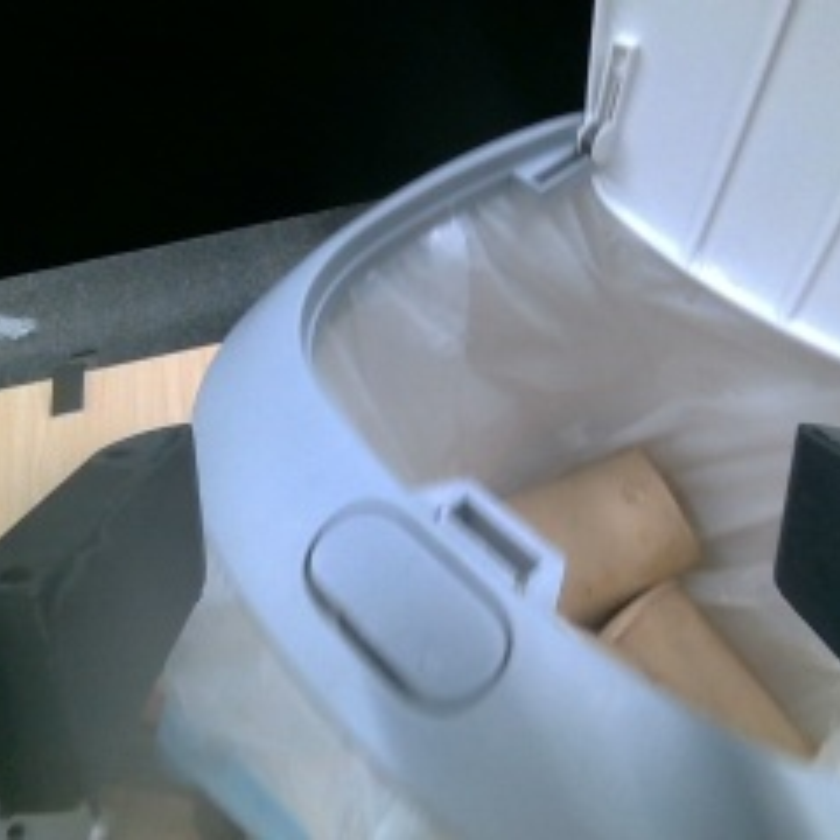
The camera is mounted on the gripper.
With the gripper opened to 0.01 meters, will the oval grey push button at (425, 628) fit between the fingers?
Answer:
No
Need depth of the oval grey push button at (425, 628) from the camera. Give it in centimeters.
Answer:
Its depth is about 12.8 centimeters.
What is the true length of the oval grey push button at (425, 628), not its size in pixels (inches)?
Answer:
About 1.6 inches, I think.
